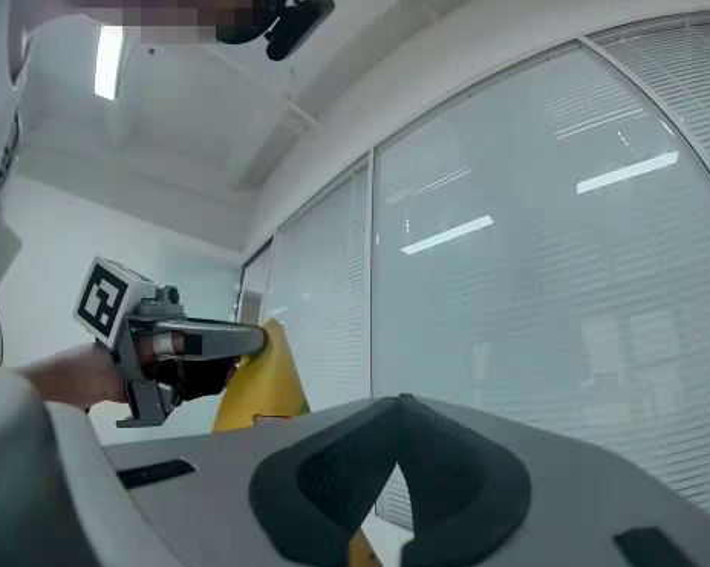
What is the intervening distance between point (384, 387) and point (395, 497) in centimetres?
34.4

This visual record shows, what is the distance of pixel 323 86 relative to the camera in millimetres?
1726

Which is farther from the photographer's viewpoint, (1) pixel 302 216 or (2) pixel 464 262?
(1) pixel 302 216

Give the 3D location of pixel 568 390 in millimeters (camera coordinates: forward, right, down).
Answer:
(320, 420, 223)

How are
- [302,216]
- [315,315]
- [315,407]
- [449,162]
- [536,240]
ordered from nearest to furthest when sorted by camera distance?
[536,240] < [449,162] < [315,407] < [315,315] < [302,216]

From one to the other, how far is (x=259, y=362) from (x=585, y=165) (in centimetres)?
77.7

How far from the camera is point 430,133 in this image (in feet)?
2.698

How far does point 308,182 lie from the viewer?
5.189ft

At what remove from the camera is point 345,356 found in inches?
33.19

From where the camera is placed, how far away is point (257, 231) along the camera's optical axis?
2222mm

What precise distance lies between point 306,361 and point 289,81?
81.01 inches

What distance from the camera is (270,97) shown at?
173.5cm

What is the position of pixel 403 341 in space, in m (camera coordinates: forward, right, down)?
(0.668, 0.141, 0.175)

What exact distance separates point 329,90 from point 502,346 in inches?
93.65

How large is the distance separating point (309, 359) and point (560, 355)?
3.037 ft

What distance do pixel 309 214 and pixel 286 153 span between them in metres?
1.470

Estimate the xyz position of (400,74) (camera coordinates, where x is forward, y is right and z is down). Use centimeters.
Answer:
(115.9, 23.1, -134.5)

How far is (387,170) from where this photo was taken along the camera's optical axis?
95.9cm

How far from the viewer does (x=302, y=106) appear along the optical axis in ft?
6.210

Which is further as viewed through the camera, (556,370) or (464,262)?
(464,262)

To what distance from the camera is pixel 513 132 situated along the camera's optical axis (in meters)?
0.544

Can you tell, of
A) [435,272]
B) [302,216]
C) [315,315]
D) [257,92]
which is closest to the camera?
[435,272]
